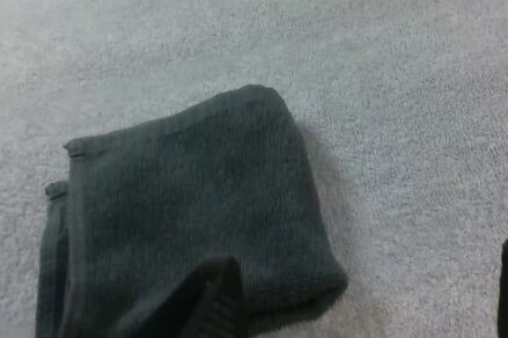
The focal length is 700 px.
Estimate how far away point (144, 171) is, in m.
0.382
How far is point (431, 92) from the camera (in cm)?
46.3
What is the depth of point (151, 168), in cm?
38.3
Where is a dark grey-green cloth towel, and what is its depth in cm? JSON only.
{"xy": [208, 181], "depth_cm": 37.8}
